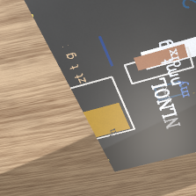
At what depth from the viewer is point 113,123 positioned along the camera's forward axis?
0.253 meters

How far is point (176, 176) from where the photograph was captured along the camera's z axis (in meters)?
0.318

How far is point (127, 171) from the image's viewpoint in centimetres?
31.8

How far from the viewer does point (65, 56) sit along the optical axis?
0.748ft

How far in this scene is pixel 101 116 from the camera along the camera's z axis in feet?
0.821

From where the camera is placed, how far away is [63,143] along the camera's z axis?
0.998 feet

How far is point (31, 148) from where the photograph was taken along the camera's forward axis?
0.308m

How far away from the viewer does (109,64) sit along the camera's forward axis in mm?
229
